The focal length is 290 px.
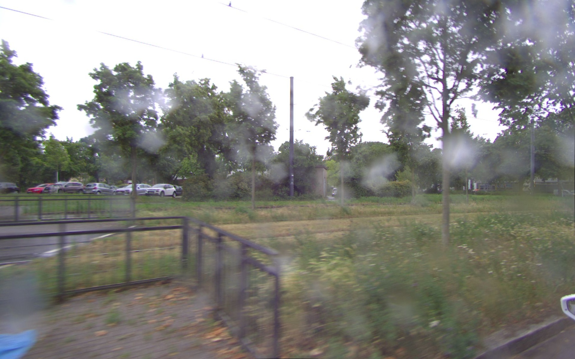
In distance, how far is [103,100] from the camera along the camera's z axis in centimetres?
1983

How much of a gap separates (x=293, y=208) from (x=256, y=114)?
15.4ft

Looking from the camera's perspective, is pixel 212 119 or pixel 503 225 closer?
pixel 503 225

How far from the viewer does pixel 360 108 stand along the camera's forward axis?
18.5 ft

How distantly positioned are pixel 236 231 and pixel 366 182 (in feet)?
85.0

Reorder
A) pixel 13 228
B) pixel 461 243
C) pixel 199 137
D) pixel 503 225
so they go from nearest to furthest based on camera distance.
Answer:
pixel 461 243 → pixel 503 225 → pixel 13 228 → pixel 199 137

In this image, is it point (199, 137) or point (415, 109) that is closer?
point (415, 109)

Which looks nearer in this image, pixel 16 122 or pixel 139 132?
pixel 16 122

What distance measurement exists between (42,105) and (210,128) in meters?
11.4

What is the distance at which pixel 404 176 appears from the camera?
123 ft

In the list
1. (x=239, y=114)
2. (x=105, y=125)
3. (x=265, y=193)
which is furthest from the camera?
(x=265, y=193)

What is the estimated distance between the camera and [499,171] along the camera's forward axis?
172 feet

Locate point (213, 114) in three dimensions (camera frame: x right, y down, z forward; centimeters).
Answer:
(-571, -486, 2222)

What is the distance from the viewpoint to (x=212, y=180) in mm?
25036

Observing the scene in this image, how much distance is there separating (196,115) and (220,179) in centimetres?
594

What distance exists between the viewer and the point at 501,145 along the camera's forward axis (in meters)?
51.8

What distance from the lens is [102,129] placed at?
1971 cm

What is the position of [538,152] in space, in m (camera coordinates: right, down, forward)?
(41.12, -4.63, 48.73)

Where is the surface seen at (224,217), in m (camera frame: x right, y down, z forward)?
(-2.54, 1.36, 11.49)

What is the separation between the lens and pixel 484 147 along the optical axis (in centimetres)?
5229

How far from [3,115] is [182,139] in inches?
396

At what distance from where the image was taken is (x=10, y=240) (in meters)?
8.79

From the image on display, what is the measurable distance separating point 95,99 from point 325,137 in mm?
16411
